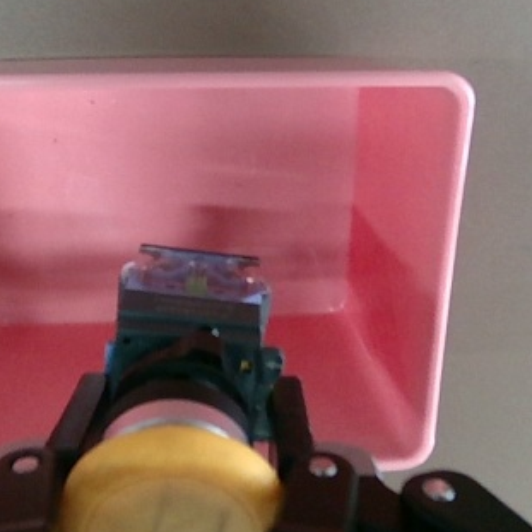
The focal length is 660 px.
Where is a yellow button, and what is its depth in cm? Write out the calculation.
Pixel: (175, 502)
Edges: (64, 503), (277, 503)
Size in the image = 277 - 64 = 213 px
Physical size ≈ 3.5 cm
Depth = focal length · physical size / size in the image = 660 · 3.5 / 213 = 10.8 cm
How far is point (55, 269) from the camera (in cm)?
23.3
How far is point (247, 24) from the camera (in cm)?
21.4
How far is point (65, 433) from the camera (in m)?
0.13
